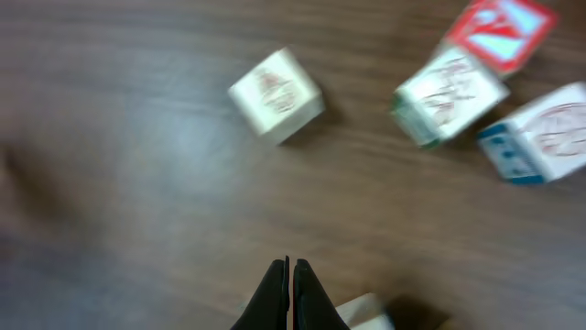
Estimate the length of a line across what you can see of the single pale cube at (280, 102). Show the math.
Physical span ≈ 3.7 cm
Edges: (253, 67), (300, 127)
Span in the image = √((300 - 253)² + (127 - 67)²) = 76 px
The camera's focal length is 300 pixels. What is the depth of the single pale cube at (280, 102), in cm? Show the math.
Depth = focal length × physical span / span in the image = 300 × 3.7 / 76 = 14.6 cm
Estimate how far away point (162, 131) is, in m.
0.18
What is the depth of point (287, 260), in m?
0.15
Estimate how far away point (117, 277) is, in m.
0.17
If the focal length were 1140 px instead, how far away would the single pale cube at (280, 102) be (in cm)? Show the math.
Depth = focal length × physical span / span in the image = 1140 × 3.7 / 76 = 55.5 cm
